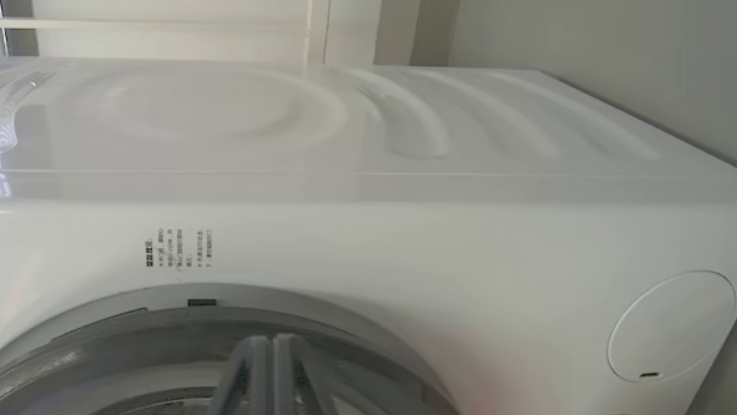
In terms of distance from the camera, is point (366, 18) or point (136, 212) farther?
point (366, 18)

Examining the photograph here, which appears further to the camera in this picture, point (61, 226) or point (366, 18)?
point (366, 18)

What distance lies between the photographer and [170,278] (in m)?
0.380

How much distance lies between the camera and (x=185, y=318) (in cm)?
35.5

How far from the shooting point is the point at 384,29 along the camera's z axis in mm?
1148

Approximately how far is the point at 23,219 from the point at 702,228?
453 mm

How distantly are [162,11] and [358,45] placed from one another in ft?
1.196

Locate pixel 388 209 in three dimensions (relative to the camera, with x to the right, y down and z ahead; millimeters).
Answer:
(12, 2, 395)

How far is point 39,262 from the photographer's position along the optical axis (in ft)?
1.182

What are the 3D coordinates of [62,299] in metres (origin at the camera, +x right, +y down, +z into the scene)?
(-0.198, 0.059, 0.368)

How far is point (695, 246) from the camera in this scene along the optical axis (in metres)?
0.467

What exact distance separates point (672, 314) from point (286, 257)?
0.954ft

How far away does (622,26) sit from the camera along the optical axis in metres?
0.691

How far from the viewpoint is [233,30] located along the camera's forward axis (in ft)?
3.613

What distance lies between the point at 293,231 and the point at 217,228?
0.049 m

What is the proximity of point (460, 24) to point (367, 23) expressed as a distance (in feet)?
0.618

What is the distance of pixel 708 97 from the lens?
1.895ft

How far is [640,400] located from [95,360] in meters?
0.417

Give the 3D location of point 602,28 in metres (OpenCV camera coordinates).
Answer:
(0.245, -0.191, 0.721)

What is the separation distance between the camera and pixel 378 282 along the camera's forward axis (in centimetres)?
41.1
